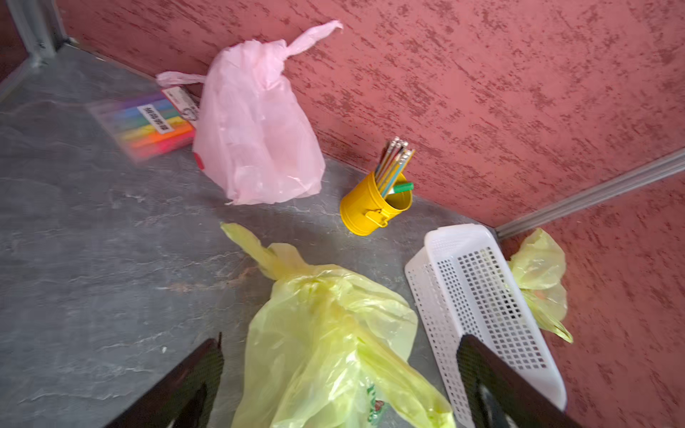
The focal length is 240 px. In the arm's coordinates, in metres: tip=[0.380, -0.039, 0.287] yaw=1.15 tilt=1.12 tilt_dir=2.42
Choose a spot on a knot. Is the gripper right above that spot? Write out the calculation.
Knot: pixel (315, 278)
Where the gripper would land: (222, 367)
Gap right in the image ≈ 0.048 m
Gap up in the image ≈ 0.071 m
Image right, in the arm's axes = (cos(yaw), sin(yaw)) = (cos(1.15), sin(1.15)) = (0.408, 0.913)
Image up, in the arm's axes = (-sin(yaw), cos(yaw)) = (-0.913, 0.408)
Move = gap right × image right + gap up × image up = 0.048 × (0.408, 0.913) + 0.071 × (-0.913, 0.408) = (-0.045, 0.073) m
Goal = tip + move = (0.380, -0.039) + (-0.045, 0.073) = (0.335, 0.034) m
Length of the move = √((-0.045)² + 0.073²) = 0.086 m
Lined up (within 0.02 m)? 0.086 ≥ 0.02, so no
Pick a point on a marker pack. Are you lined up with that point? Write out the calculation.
Marker pack: pixel (148, 125)
Where the gripper would land: (222, 367)
Gap right in the image ≈ -0.172 m
Gap up in the image ≈ 0.281 m
Image right, in the arm's axes = (cos(yaw), sin(yaw)) = (cos(1.15), sin(1.15)) = (0.408, 0.913)
Image up, in the arm's axes = (-sin(yaw), cos(yaw)) = (-0.913, 0.408)
Move = gap right × image right + gap up × image up = -0.172 × (0.408, 0.913) + 0.281 × (-0.913, 0.408) = (-0.327, -0.042) m
Goal = tip + move = (0.380, -0.039) + (-0.327, -0.042) = (0.053, -0.081) m
Length of the move = √((-0.327)² + (-0.042)²) = 0.330 m
Lined up (within 0.02 m)? 0.330 ≥ 0.02, so no
